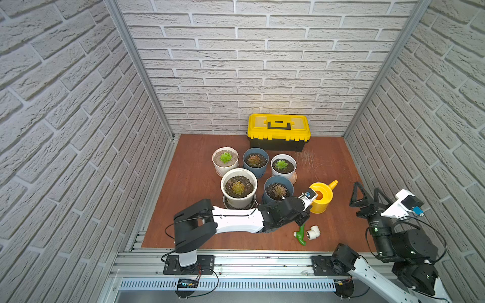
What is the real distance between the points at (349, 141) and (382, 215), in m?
0.838
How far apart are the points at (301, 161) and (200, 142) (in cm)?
64.7
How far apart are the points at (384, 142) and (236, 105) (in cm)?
80.4
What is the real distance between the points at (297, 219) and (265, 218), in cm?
16.5
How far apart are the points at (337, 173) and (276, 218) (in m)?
0.613
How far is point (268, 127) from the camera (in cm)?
103.3
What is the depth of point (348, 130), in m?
1.220
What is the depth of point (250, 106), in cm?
109.6
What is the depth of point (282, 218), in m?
0.591
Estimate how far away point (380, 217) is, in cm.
51.0
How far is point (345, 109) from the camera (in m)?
1.103
